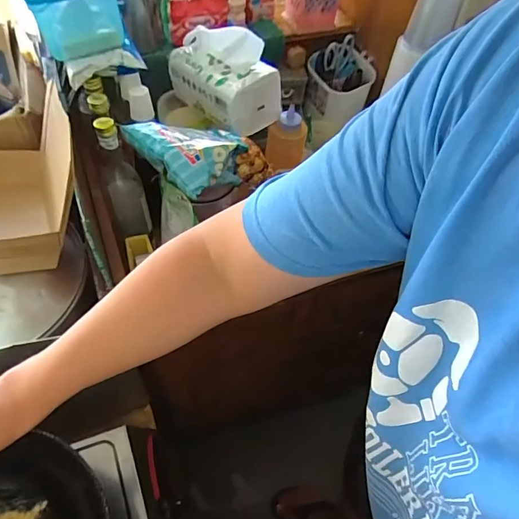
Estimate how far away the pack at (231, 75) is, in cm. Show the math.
Endpoints: (170, 81), (280, 81)
True size ≈ 18.8 cm
Apparent size = 280 - 170 = 110 px
Focal length ≈ 410 px
Depth = focal length · true size / apparent size = 410 · 18.8 / 110 = 70.1 cm
